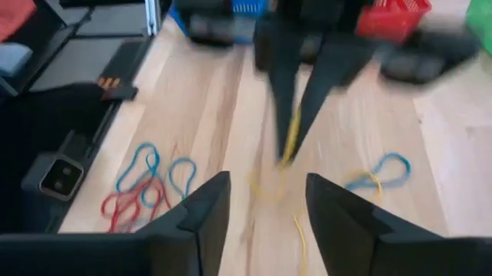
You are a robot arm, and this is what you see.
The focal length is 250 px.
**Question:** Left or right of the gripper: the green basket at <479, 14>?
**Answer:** right

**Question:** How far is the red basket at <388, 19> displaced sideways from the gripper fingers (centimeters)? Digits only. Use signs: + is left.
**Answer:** -18.4

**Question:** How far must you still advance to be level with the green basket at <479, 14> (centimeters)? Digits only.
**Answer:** 29.2

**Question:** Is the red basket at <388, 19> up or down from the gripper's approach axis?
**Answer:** up

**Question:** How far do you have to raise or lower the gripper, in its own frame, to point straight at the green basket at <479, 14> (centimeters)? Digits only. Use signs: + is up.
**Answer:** 9.8

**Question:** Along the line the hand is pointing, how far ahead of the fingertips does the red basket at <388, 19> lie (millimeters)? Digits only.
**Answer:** 281

